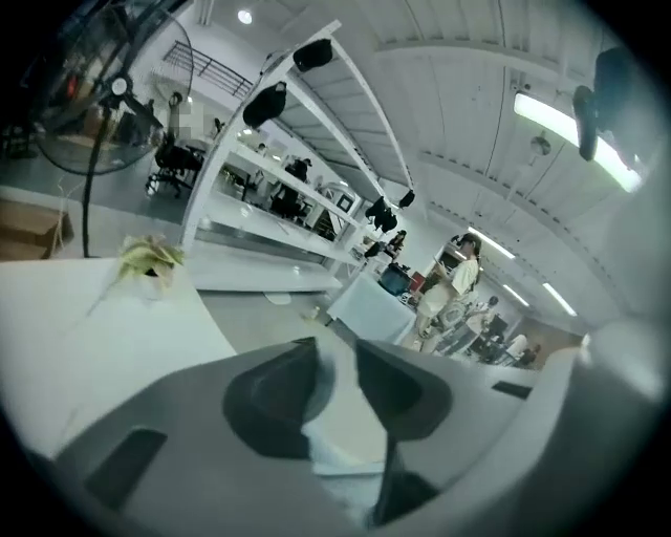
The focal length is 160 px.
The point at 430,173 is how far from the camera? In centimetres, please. about 280.5 centimetres
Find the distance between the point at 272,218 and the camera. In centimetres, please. about 134.8 centimetres
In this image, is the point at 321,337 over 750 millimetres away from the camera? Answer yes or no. yes
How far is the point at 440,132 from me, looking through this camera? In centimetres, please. about 165.2 centimetres
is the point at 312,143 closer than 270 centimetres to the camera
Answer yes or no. yes
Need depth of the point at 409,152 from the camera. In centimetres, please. about 228.2 centimetres
